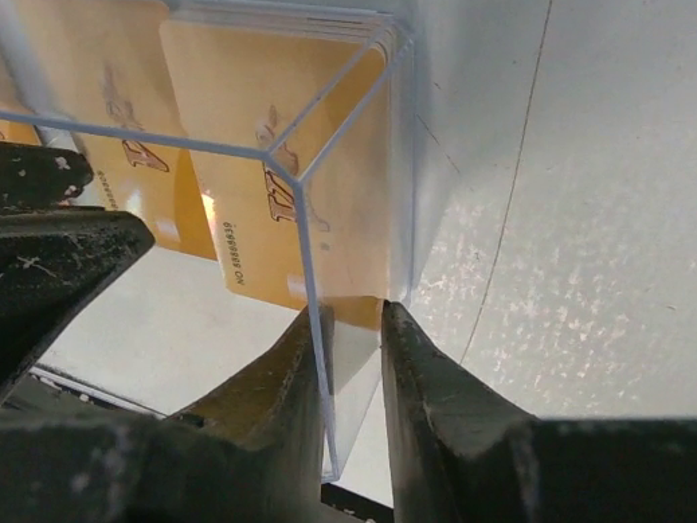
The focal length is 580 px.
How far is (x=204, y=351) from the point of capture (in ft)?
0.834

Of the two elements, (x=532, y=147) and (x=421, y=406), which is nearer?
(x=421, y=406)

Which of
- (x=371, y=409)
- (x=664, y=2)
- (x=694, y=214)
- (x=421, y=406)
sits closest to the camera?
(x=421, y=406)

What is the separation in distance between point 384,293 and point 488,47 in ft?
0.255

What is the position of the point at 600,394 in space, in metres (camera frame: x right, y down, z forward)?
(0.077, 0.041, 0.176)

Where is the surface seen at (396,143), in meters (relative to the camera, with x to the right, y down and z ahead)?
(0.012, -0.029, 0.142)

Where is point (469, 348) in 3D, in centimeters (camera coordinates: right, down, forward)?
(3.9, 2.8, 18.5)

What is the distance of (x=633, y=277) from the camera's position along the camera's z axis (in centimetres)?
14.4

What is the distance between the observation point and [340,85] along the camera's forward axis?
0.127 m

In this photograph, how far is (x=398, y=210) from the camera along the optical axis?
0.155 m

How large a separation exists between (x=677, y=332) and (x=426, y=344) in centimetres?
8.1

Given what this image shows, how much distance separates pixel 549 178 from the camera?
0.443 feet

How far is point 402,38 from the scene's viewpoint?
0.126 meters

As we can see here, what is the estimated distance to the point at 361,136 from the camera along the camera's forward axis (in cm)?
13.6

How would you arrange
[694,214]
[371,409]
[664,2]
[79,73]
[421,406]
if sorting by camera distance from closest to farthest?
[421,406] < [664,2] < [694,214] < [79,73] < [371,409]

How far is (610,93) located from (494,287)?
64mm

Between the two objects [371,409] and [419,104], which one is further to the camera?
[371,409]

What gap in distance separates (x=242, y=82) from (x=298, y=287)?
5.9cm

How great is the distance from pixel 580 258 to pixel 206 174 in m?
0.102

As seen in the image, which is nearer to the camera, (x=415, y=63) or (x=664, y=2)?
(x=664, y=2)

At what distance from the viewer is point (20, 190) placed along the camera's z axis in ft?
0.584

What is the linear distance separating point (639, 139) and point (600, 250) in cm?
3.2

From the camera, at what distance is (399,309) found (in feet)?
0.445
